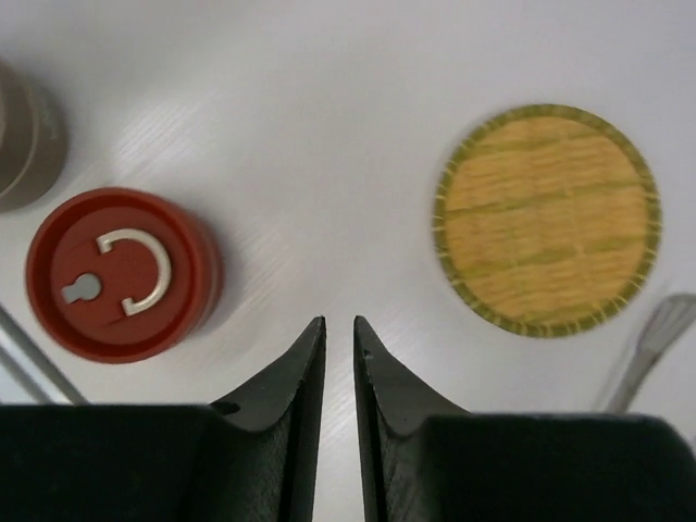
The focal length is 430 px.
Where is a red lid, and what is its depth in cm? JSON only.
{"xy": [124, 269], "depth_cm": 27.3}
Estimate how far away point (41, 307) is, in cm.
27.0
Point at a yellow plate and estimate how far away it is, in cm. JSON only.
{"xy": [547, 214], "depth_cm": 33.7}
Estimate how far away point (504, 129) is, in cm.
32.5
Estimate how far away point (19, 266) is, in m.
0.330
